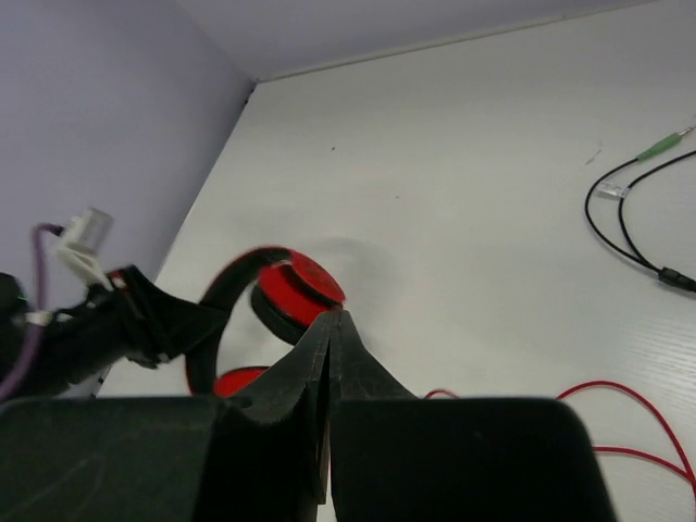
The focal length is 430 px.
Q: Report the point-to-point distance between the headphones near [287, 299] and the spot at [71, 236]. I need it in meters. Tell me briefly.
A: Straight line: 0.188 metres.
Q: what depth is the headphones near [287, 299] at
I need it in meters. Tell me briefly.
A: 0.364 metres or so.
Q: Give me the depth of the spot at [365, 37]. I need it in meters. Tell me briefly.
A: Around 0.655 metres.
